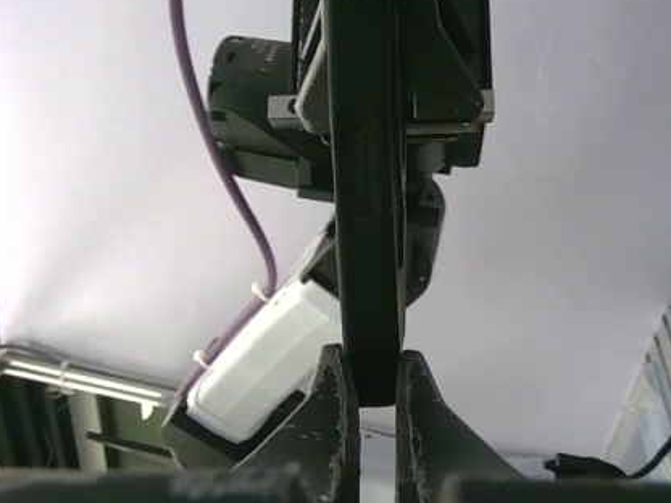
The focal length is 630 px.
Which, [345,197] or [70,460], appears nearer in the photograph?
[345,197]

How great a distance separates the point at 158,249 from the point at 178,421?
422mm

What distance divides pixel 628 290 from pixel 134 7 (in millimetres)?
633

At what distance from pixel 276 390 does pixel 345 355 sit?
0.317 meters

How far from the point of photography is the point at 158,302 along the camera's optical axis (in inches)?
35.33

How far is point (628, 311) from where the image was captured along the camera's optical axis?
28.67 inches

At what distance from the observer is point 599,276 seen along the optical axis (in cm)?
71.6

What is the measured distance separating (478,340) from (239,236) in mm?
333

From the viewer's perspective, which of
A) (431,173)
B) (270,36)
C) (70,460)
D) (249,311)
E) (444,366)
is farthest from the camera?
(70,460)

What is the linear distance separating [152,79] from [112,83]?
0.051m

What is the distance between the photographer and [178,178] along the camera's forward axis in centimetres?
78.8

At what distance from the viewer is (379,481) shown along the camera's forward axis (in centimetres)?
47.9

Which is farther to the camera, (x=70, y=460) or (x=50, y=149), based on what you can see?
(x=70, y=460)

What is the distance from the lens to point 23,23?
0.736m

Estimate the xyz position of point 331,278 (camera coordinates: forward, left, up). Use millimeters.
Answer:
(363, 2, -15)

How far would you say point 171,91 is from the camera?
0.732m

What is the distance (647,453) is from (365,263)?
68.9cm

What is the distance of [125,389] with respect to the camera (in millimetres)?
966

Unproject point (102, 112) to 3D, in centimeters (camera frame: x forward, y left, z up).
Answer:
(76.8, 27.1, 16.2)

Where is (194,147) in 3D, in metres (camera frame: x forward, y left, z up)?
(0.760, 0.164, 0.121)

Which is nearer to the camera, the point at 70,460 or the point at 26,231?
the point at 26,231

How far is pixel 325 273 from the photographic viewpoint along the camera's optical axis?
36.2cm

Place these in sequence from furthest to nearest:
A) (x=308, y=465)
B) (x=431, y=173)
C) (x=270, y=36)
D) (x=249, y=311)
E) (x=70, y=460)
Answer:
1. (x=70, y=460)
2. (x=270, y=36)
3. (x=249, y=311)
4. (x=431, y=173)
5. (x=308, y=465)
